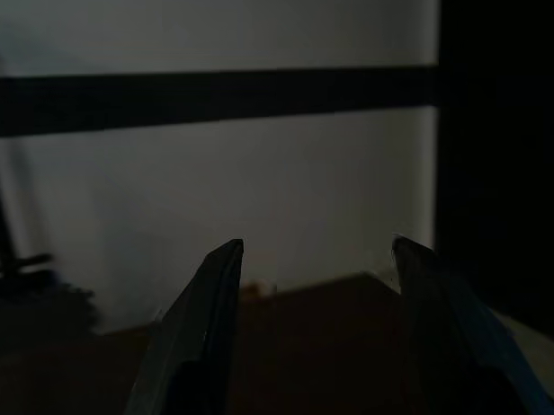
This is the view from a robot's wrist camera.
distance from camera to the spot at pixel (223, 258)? 9.5 cm.
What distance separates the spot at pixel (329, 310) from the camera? 59.4 cm.
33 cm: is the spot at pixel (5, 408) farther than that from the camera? Yes.
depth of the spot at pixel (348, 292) 65.5 cm.
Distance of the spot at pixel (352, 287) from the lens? 66.9 cm.
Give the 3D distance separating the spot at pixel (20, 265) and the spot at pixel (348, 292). 103.9 cm.
